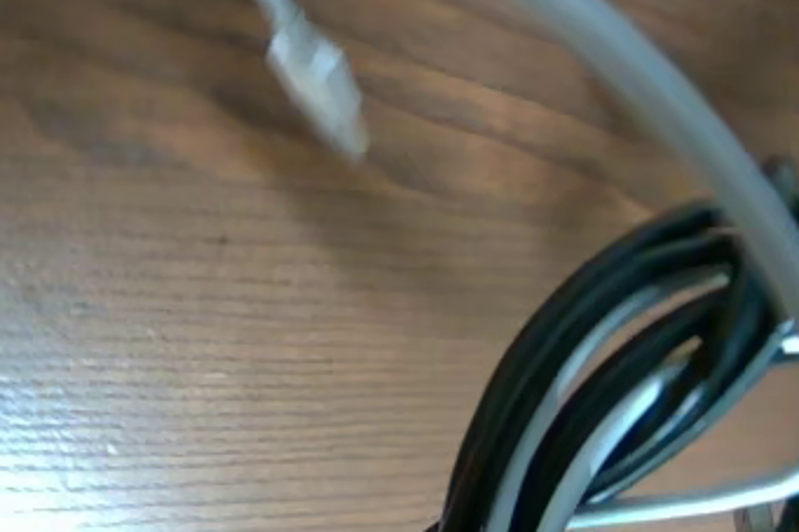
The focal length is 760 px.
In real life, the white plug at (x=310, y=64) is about 38 mm long.
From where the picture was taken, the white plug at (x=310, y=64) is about 201 mm away.
